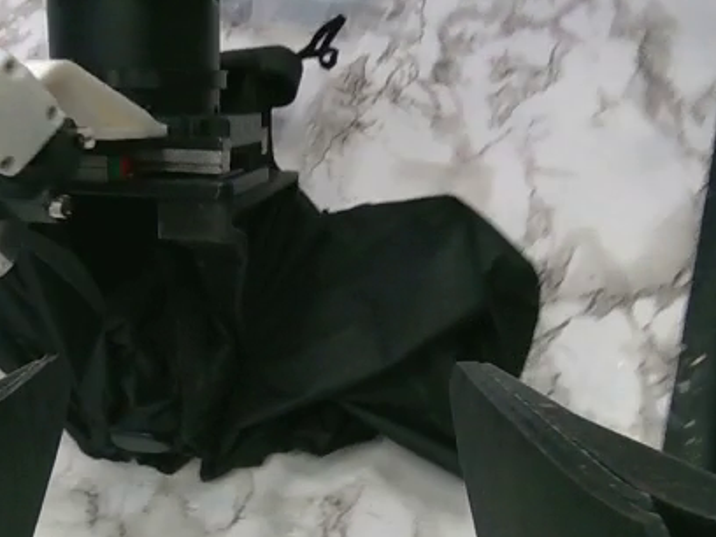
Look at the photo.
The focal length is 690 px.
<question>What is the distance between the camera and the spot at pixel (185, 78)?</question>
<answer>21.6 cm</answer>
<question>Please tell me the depth of the spot at pixel (178, 409) as seen from the camera.</question>
<answer>24.3 cm</answer>
<question>How far does the camera sit from the spot at pixel (285, 420)?</question>
<answer>25.9 cm</answer>
<question>Depth estimate for the spot at pixel (125, 525), please.</question>
<answer>26.2 cm</answer>
<question>Figure out the depth difference between the spot at pixel (86, 313) and the closer spot at pixel (687, 479)</question>
<answer>15.2 cm</answer>
<question>Is the camera more than 52 cm away from the spot at pixel (358, 327)?</question>
<answer>No</answer>
